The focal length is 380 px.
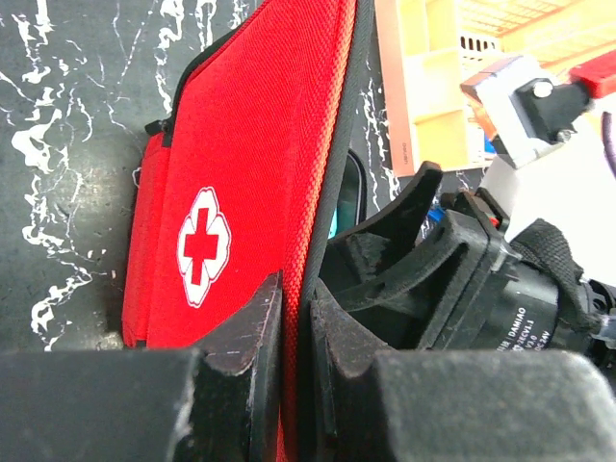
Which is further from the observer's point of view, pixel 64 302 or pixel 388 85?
pixel 388 85

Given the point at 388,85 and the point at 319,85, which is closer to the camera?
the point at 319,85

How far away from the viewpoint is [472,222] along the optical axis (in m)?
0.139

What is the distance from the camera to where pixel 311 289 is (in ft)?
0.383

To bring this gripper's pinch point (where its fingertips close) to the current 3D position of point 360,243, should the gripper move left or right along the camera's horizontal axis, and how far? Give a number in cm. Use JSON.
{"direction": "right", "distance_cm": 3.7}

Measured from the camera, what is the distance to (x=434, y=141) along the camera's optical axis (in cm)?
55.5

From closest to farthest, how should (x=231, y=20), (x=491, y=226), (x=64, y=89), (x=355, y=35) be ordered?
1. (x=355, y=35)
2. (x=491, y=226)
3. (x=64, y=89)
4. (x=231, y=20)

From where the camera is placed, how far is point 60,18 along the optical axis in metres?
0.338

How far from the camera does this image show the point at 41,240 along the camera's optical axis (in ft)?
1.088

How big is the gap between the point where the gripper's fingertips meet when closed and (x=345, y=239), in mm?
81

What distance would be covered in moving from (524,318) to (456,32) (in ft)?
1.577

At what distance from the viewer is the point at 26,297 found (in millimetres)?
326

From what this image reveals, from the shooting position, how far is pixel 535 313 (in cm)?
16.3

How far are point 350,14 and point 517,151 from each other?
8.6 centimetres

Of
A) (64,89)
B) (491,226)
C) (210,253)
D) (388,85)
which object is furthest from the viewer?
(388,85)

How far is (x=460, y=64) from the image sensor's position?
0.513 metres

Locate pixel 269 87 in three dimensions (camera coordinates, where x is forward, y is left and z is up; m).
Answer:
(0.150, 0.013, 0.058)

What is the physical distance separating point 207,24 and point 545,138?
38.6 cm

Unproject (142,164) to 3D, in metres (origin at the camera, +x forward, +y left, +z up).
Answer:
(0.358, 0.151, 0.066)

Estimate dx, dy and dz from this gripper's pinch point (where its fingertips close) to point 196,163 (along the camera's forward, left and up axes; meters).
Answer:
(0.054, 0.054, 0.057)

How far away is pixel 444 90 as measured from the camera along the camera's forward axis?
21.19 inches

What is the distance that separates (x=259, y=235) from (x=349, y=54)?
72 mm

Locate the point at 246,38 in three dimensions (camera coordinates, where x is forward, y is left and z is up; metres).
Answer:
(0.168, 0.024, 0.087)

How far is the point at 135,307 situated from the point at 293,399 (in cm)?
24.4

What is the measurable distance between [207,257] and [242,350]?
115 mm

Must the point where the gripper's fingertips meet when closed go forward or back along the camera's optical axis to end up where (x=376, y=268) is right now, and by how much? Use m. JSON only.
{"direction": "forward", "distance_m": 0.078}

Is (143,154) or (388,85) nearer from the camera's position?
(143,154)
